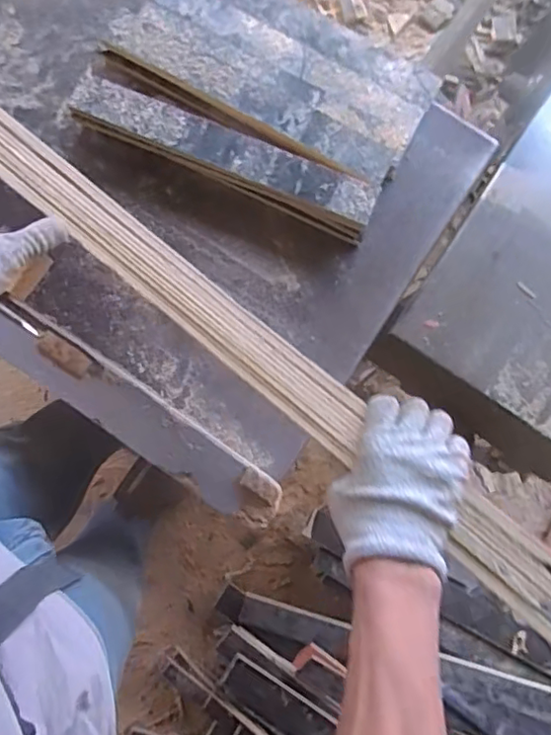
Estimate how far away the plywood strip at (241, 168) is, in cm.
71.8
